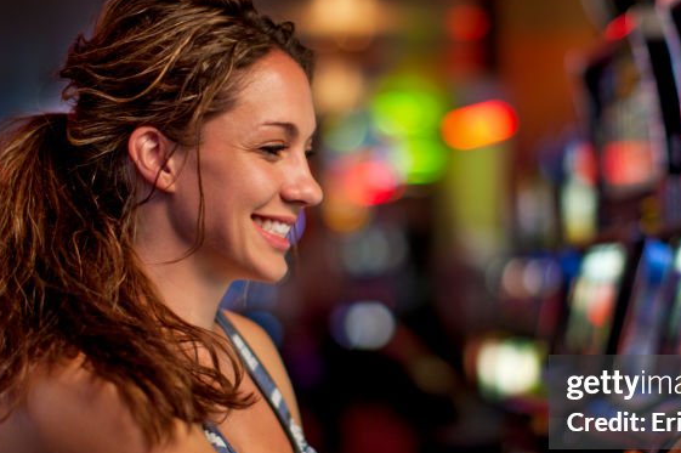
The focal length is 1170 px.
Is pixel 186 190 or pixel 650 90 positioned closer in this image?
pixel 186 190

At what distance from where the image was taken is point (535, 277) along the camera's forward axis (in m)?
6.66

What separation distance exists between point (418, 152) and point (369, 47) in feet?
9.15

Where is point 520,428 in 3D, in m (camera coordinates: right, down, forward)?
(0.51, 0.57, 3.29)

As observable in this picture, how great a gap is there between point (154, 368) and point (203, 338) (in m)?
0.17

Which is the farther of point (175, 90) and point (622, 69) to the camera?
point (622, 69)

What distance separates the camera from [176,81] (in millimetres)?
1502

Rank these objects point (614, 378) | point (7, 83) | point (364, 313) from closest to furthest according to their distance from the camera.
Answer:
1. point (614, 378)
2. point (7, 83)
3. point (364, 313)

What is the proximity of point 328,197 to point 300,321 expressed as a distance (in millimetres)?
3990

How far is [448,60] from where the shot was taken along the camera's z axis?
1055cm

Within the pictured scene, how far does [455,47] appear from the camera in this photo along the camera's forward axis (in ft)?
32.5

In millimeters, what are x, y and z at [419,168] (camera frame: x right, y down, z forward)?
(847, -625, 12560)

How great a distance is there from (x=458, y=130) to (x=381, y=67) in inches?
41.5

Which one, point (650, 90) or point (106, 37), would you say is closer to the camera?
point (106, 37)

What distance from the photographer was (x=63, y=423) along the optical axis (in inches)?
51.5

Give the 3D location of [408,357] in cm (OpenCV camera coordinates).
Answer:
(58, 112, 995)

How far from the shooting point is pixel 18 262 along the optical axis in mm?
1475

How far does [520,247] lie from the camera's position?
293 inches

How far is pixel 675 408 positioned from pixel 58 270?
1.21 m

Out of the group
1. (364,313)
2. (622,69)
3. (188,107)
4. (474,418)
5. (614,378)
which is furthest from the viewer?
(364,313)

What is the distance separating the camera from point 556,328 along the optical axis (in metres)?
3.40

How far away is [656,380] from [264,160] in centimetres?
124

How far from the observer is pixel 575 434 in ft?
8.42
